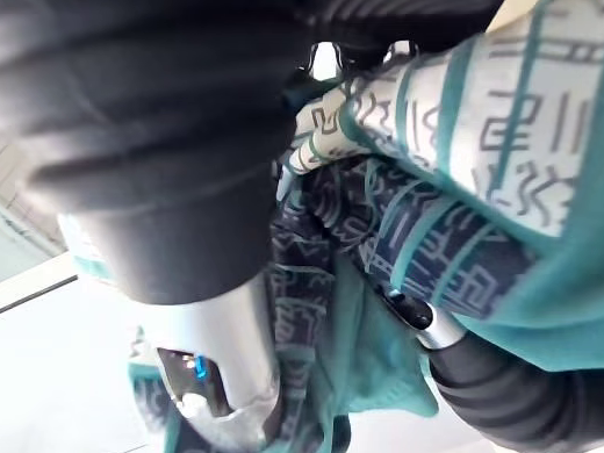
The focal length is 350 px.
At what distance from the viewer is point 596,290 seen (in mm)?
78

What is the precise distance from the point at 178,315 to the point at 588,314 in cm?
9.1

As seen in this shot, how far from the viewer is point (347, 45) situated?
0.259ft

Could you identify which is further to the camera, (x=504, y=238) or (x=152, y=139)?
(x=504, y=238)

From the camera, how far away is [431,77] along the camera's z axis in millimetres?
74

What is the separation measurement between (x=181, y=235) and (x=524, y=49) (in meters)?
0.069

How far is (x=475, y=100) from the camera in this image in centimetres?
7.0

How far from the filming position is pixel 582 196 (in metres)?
0.067

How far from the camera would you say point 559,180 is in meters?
0.067

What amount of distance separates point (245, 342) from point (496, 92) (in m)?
0.069

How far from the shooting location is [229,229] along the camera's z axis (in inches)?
2.40

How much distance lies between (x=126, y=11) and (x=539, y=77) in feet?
0.218

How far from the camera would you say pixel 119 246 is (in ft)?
0.203

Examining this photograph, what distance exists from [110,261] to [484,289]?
8.0 centimetres

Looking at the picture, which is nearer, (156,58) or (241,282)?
(156,58)

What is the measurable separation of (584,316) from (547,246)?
23 mm

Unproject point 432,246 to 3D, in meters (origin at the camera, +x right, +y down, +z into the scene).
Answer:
(0.030, 0.005, 0.080)

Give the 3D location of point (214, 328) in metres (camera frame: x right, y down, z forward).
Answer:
(-0.017, 0.020, 0.069)

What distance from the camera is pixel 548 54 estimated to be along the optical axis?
0.202 feet

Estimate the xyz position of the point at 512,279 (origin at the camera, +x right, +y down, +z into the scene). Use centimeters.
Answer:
(4.7, 1.2, 7.8)

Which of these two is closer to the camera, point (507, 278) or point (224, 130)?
point (224, 130)
